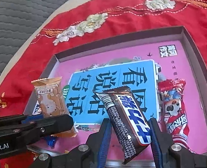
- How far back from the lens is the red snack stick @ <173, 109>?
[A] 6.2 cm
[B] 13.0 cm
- [B] 13.0 cm
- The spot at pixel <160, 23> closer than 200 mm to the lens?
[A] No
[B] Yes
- [A] No
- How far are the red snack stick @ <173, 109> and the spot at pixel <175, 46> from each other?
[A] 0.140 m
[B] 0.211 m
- [A] 0.140 m
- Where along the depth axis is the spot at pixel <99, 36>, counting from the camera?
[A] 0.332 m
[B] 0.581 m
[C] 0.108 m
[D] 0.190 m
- [A] 0.332 m
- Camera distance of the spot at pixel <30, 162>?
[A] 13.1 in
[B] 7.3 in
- [B] 7.3 in
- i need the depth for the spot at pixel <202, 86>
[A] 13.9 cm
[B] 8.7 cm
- [A] 13.9 cm
